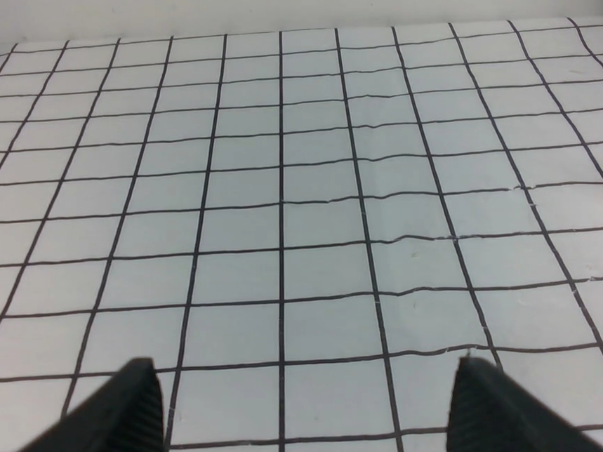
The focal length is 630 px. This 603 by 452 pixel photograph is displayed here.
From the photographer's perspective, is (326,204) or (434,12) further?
(434,12)

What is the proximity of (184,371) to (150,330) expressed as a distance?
0.031 m

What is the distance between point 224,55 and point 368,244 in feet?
0.808

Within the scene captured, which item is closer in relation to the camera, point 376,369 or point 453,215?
point 376,369

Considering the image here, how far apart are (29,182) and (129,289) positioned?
0.399ft

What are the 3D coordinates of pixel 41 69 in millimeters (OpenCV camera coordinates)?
(-203, -122, 499)

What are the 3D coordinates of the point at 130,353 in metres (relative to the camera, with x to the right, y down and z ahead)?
(-0.077, 0.057, 0.282)

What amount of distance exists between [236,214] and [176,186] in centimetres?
4.7

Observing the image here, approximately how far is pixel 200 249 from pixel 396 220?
0.352 feet

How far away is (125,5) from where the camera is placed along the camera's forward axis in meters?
0.530

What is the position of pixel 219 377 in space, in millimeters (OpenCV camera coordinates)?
(-35, 65, 270)

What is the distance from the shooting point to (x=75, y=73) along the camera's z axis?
49.3 centimetres

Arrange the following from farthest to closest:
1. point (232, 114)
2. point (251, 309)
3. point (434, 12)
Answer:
1. point (434, 12)
2. point (232, 114)
3. point (251, 309)

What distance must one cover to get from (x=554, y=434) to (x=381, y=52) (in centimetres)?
44.7

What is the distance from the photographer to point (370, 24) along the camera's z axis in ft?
1.763

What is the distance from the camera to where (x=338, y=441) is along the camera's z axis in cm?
24.5

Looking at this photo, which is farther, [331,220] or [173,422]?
[331,220]

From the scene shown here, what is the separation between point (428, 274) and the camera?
1.026 ft

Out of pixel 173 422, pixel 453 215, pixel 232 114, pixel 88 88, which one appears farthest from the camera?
pixel 88 88

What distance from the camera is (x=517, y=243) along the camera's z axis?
1.077 ft

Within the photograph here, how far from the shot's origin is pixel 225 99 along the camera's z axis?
17.97 inches

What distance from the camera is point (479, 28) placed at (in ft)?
1.716

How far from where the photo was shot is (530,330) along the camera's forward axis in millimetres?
285
